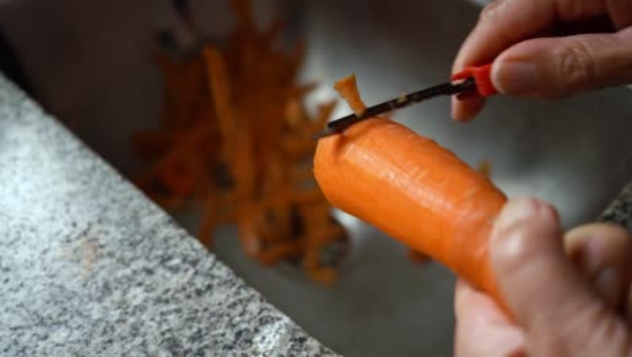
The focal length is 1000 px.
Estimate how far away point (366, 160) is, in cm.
35.9
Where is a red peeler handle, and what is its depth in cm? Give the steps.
Position in the image: (478, 79)
Endpoints: (462, 70), (497, 91)
Span in pixels = sqrt((497 - 462)^2 + (91 - 70)^2) = 41 px
True span ≈ 1.6 cm
Distance = focal length * true span / span in pixels = 1000 * 1.6 / 41 = 39.0 cm
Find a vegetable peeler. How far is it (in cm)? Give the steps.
Position in the image: (454, 87)
Endpoints: (312, 135), (489, 76)
Span in pixels = sqrt((489 - 312)^2 + (135 - 76)^2) = 187 px
True span ≈ 7.2 cm
Distance = focal length * true span / span in pixels = 1000 * 7.2 / 187 = 38.5 cm
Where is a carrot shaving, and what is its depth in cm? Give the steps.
Position in the image: (351, 93)
Endpoints: (342, 79), (362, 114)
Span in pixels = sqrt((362 - 342)^2 + (114 - 79)^2) = 40 px
True span ≈ 1.5 cm
Distance = focal length * true span / span in pixels = 1000 * 1.5 / 40 = 37.5 cm
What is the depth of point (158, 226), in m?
0.408
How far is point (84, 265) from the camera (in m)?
0.396
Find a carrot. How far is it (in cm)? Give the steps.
Position in the image: (413, 194)
Endpoints: (327, 137), (500, 299)
Span in pixels = sqrt((500 - 327)^2 + (299 - 137)^2) = 237 px
True span ≈ 8.3 cm
Distance = focal length * true span / span in pixels = 1000 * 8.3 / 237 = 35.0 cm
